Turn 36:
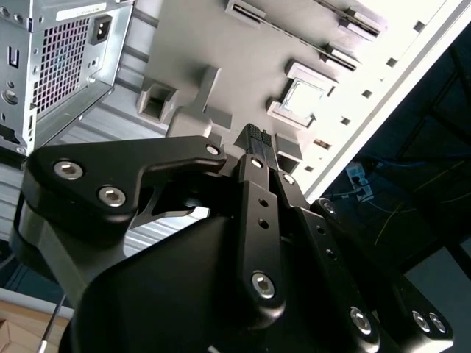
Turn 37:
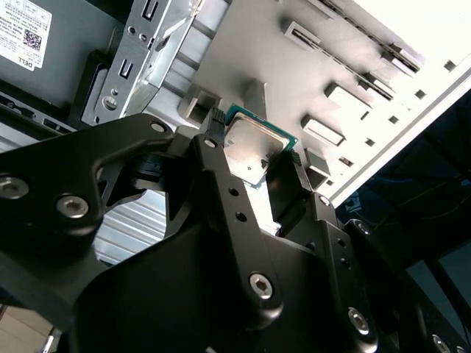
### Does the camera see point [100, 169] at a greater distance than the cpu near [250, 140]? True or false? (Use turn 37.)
false

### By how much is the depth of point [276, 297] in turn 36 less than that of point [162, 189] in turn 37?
4.3 centimetres

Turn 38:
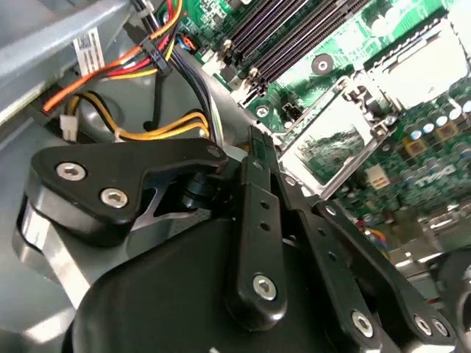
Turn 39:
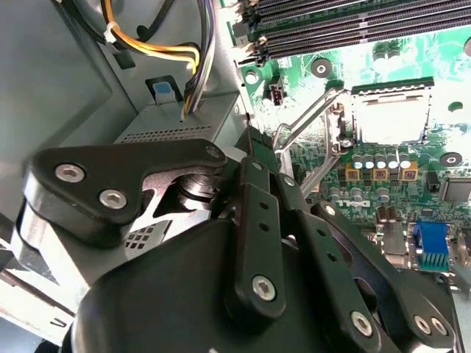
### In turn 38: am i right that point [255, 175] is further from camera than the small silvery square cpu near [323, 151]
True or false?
false

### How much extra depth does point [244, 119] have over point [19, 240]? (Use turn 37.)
8.1 centimetres

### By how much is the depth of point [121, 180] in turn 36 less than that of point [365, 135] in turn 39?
10.7 centimetres

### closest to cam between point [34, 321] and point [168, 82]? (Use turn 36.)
point [168, 82]

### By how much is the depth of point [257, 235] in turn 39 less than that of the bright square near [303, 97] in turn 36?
24.8 centimetres

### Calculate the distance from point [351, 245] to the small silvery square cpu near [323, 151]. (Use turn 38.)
10.2 centimetres

